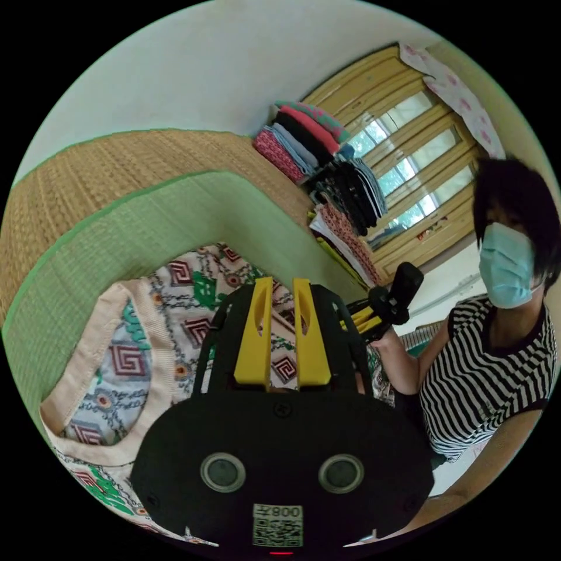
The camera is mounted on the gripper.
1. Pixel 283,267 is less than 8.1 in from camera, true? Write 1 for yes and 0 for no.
0
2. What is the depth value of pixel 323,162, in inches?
34.9 in
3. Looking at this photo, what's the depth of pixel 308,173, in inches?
33.8 in
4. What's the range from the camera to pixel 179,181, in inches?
11.9 in
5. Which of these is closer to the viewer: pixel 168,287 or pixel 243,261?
pixel 168,287
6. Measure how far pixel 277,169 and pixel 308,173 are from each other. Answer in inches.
7.4 in
